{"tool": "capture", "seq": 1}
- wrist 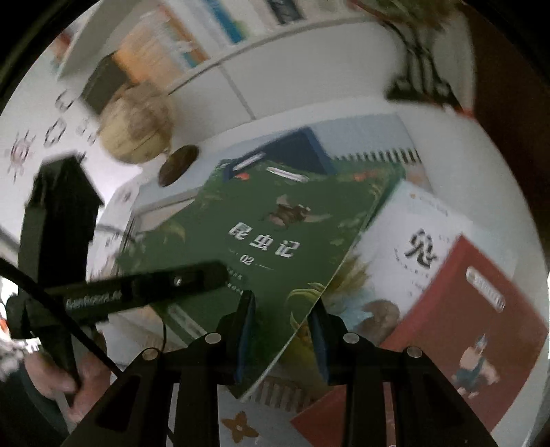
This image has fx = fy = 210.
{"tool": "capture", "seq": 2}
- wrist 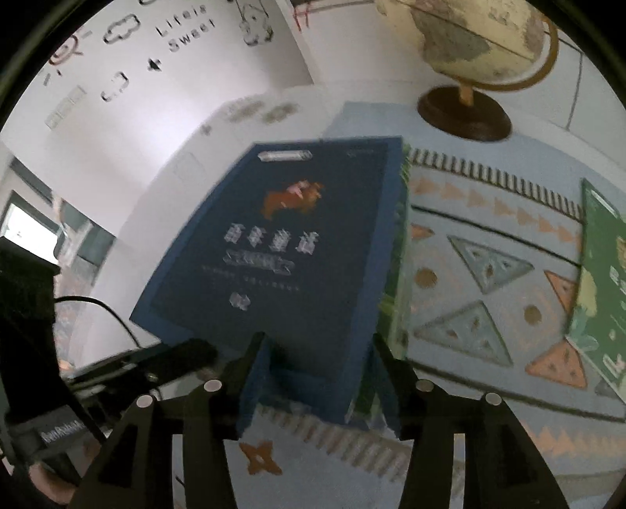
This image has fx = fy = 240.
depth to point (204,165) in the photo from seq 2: 36.2cm.
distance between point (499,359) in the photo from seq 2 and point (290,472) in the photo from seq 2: 17.9cm.
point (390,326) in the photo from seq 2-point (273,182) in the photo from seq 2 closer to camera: Point (390,326) in the photo from seq 2.
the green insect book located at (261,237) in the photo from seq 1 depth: 16.4cm.
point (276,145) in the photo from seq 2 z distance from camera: 22.4cm.
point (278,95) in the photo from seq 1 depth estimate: 37.1cm.
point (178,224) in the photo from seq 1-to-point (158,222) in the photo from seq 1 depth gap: 20.5cm.
